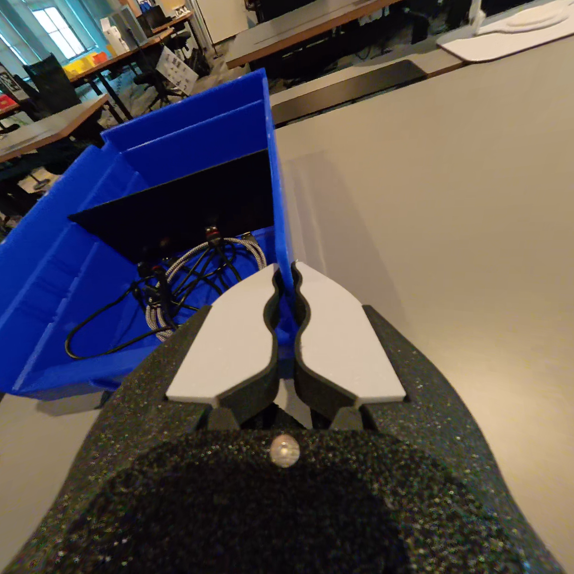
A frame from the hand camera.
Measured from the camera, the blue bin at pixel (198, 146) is 308 millimetres away.
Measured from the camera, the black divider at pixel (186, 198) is 225 millimetres away.
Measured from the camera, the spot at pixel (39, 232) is 206 millimetres away.
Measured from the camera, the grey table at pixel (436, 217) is 214 millimetres away.
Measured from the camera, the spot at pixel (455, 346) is 152 millimetres away.
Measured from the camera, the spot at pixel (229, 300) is 99 millimetres away.
